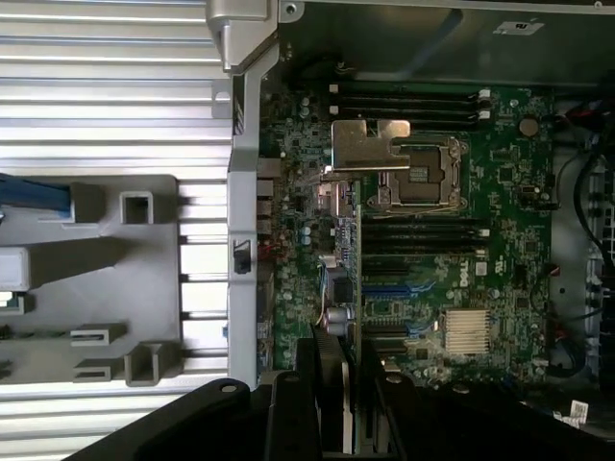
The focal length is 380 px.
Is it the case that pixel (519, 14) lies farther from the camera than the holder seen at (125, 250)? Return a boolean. false
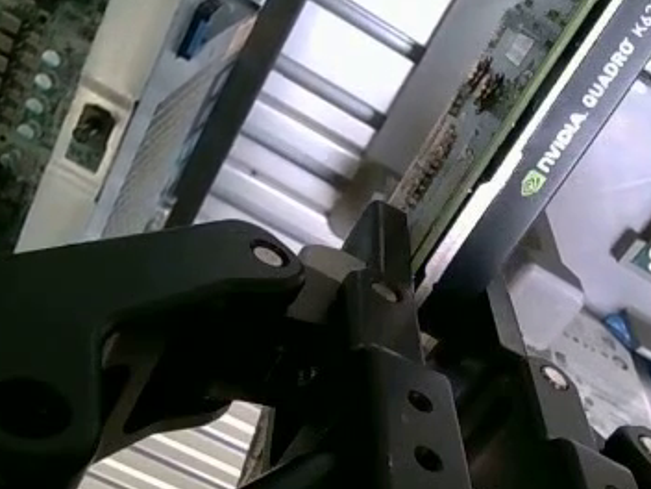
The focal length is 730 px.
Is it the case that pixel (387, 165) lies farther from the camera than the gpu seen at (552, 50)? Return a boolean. true
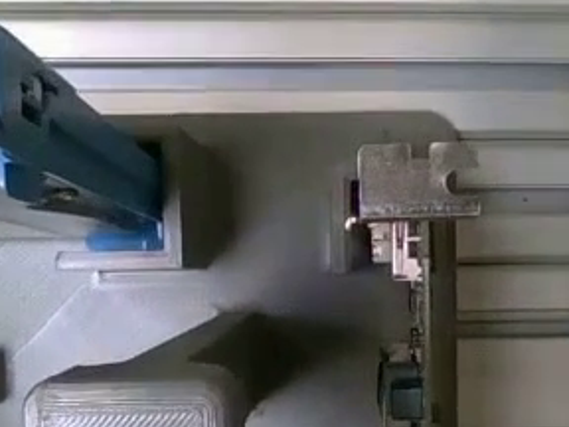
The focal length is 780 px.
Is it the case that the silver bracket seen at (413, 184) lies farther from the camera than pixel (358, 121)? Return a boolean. false
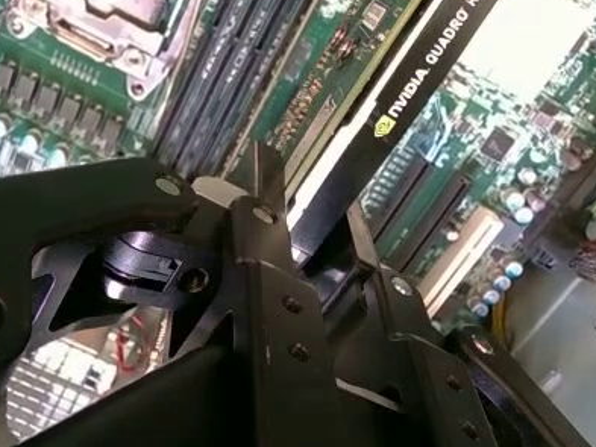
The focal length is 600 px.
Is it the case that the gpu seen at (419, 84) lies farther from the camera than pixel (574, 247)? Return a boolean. false
